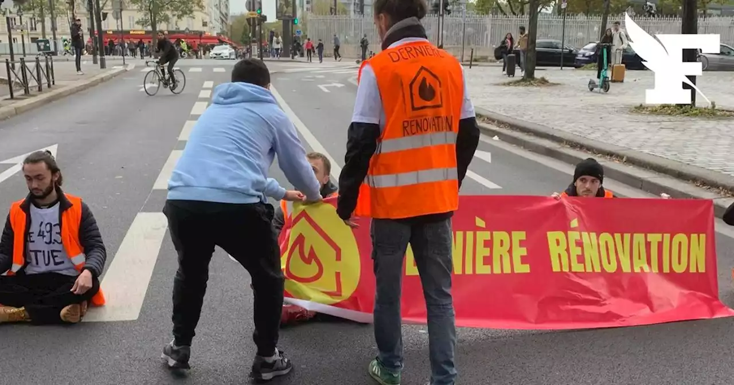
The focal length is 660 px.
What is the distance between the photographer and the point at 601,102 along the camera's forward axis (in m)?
16.2

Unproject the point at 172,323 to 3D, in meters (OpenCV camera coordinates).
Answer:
(-1.21, 0.82, 4.13)

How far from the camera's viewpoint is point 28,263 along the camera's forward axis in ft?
13.6

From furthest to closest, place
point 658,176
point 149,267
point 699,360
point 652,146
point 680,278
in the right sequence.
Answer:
point 652,146, point 658,176, point 149,267, point 680,278, point 699,360

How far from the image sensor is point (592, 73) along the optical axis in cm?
2778

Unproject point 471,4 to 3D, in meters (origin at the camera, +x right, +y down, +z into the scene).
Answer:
(11.64, -20.90, 73.88)

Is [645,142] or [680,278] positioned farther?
[645,142]

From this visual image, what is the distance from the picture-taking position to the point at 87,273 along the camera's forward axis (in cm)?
403

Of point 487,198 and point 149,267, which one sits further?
point 149,267

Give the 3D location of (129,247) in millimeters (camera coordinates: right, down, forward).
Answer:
(-2018, 470, 5637)

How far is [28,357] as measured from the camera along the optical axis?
3.65 m

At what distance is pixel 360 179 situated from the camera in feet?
9.62

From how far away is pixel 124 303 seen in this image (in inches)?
174

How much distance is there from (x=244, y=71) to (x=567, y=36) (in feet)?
144

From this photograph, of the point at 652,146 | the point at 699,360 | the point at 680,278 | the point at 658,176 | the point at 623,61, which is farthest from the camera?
the point at 623,61

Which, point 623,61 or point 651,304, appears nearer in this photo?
point 651,304

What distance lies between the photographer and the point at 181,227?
10.3 feet

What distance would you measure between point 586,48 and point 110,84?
22545 mm

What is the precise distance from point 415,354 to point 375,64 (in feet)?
5.76

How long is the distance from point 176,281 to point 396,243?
118 centimetres

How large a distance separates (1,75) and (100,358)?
2268 cm

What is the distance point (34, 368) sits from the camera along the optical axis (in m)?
3.54

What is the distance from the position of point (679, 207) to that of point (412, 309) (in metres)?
1.91
